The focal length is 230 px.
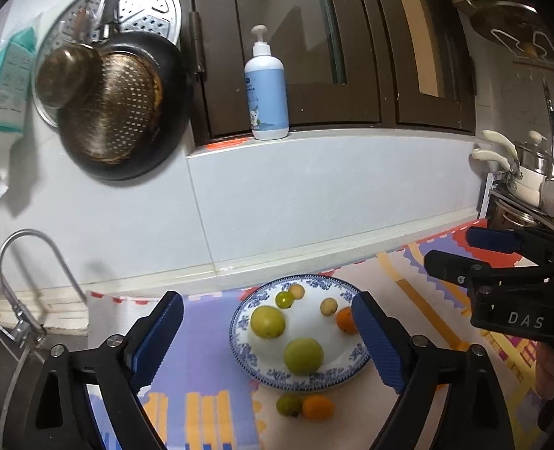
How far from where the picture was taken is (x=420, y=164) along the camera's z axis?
0.39 metres

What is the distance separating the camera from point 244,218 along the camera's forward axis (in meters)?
0.36

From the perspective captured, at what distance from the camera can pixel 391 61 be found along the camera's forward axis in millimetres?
354

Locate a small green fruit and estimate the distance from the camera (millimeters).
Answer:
(288,405), 193 millimeters

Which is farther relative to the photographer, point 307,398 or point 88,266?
point 88,266

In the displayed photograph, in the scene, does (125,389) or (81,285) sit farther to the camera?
(81,285)

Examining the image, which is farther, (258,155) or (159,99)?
(258,155)

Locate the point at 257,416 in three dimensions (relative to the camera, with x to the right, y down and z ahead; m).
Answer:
(-0.020, 0.220, 0.198)

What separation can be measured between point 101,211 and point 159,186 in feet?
0.40

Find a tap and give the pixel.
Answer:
(21, 313)

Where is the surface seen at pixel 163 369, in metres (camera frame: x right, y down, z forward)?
(-0.161, 0.208, 0.254)

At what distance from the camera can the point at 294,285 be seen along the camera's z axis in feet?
1.23

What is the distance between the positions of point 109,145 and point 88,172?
0.07 metres

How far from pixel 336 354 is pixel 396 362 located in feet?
0.79

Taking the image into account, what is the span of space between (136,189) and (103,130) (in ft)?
0.36

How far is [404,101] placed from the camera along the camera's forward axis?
1.294 feet

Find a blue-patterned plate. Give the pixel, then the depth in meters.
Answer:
(245, 346), 0.286 meters

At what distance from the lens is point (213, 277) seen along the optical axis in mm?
383

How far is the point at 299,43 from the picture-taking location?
328 mm

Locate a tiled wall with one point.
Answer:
(308, 201)

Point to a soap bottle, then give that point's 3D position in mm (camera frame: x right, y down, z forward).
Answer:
(266, 88), at (-14, -196, 291)

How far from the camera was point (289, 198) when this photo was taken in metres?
0.37
